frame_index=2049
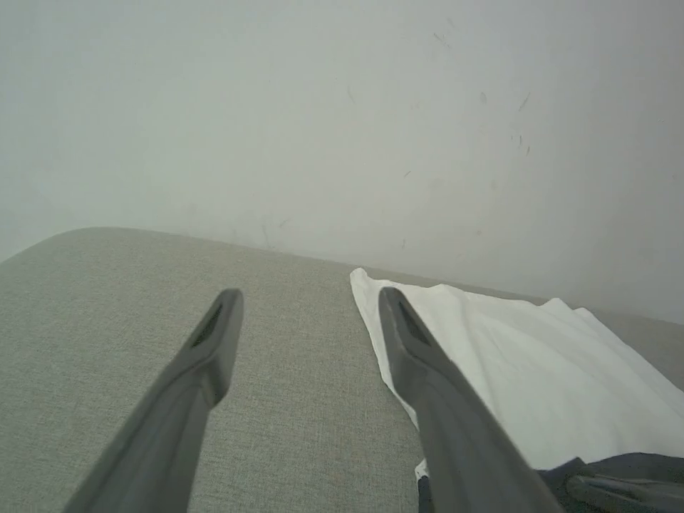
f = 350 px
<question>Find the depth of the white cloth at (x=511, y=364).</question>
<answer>Estimated at 360 mm.</answer>
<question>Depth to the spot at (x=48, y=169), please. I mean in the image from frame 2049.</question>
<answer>I'd say 633 mm.</answer>
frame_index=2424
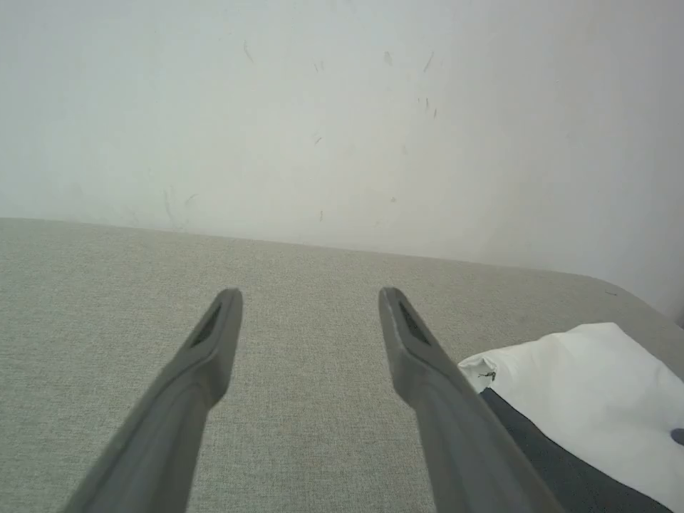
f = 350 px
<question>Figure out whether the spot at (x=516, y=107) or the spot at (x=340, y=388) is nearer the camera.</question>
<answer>Should be the spot at (x=340, y=388).</answer>
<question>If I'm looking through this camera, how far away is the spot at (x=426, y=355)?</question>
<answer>Approximately 80 mm.</answer>
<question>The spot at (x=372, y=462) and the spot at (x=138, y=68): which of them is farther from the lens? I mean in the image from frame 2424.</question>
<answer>It would be the spot at (x=138, y=68).</answer>
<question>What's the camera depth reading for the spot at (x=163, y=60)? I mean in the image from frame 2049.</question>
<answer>531 mm or so.</answer>
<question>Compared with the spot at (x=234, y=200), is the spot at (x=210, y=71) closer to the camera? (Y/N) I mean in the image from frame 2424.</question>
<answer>Y.</answer>
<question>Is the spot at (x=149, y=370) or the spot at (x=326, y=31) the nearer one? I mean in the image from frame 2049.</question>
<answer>The spot at (x=149, y=370).</answer>
